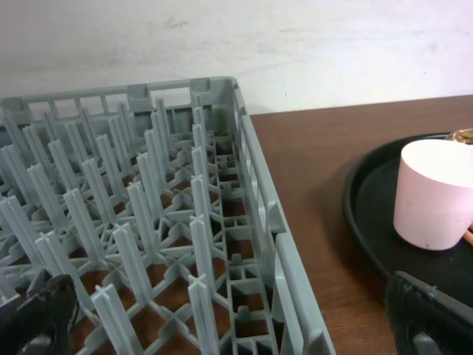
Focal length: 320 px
The side-to-side move that centers the gripper on the pink cup is 20.4 centimeters right.
Only counting the approach direction, the pink cup is forward of the fingertip plane by 19.9 centimeters.
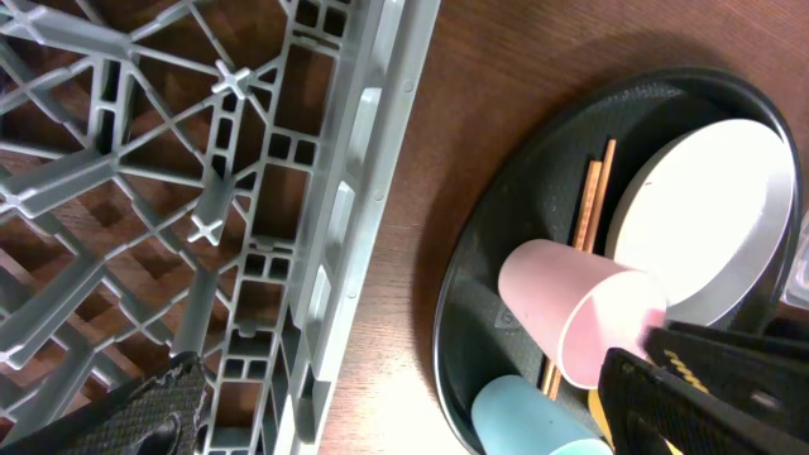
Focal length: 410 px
The side-to-side move that centers the gripper on the white plate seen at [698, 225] is 25.4 centimeters right.
Only counting the approach direction, the pink cup is forward of the fingertip plane by 12.6 centimeters.
